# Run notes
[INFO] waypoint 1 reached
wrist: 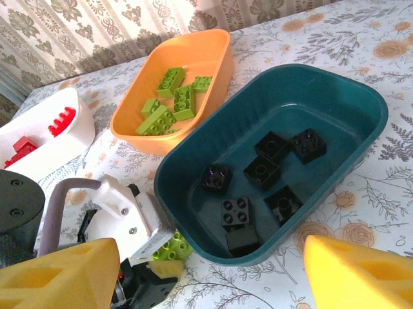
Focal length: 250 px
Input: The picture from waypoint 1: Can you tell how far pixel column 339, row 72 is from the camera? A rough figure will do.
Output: 37 cm
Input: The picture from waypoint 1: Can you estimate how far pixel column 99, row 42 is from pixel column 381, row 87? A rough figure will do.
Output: 61 cm
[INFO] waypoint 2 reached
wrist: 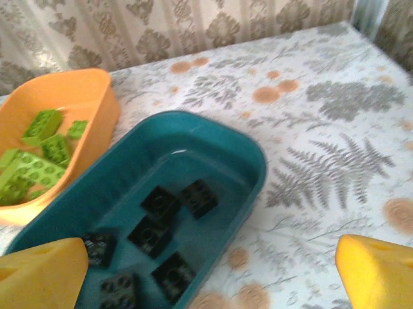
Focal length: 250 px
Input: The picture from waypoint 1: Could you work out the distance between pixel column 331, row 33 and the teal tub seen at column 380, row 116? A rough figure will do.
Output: 25 cm
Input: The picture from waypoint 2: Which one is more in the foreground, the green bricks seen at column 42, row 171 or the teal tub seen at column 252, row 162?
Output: the teal tub
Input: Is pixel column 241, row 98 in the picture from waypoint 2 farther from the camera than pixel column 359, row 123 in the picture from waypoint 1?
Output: yep
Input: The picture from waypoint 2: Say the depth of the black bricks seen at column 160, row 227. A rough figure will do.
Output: 26 cm
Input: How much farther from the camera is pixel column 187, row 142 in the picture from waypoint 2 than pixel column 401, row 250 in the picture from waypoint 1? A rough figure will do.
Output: 10 cm
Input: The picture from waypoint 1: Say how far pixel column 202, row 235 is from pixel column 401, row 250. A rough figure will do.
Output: 19 cm
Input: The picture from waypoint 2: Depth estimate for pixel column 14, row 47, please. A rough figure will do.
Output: 46 cm
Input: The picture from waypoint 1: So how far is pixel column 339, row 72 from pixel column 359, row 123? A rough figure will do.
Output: 12 cm
